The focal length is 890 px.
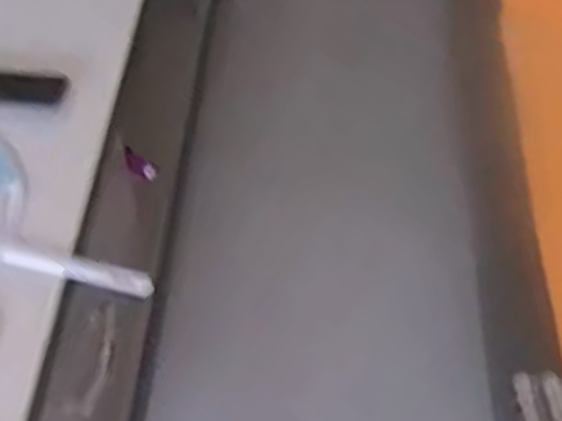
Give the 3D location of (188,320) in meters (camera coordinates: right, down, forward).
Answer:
(-0.114, 0.134, 1.093)

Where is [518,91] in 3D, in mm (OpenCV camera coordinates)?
(245, -124, 941)

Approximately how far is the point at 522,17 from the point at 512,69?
7.8 cm

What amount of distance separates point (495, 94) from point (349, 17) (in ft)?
2.598

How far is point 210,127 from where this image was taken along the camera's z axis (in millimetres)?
1296

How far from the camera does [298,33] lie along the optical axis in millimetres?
1732

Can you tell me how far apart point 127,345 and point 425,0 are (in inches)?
37.34

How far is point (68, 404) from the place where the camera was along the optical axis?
0.766 m

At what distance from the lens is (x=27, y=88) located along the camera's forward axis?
0.750m

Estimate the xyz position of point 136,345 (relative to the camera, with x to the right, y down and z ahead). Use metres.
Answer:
(-0.160, 0.148, 0.982)

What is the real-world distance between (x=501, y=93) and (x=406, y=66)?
65.8 cm

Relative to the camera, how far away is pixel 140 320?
3.255 ft

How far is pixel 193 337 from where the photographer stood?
3.554ft

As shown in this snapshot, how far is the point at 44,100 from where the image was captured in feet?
2.462

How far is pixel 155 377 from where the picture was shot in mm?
1040

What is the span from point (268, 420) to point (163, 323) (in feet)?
0.551

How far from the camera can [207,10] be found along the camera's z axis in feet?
4.271

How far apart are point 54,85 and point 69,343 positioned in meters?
0.230
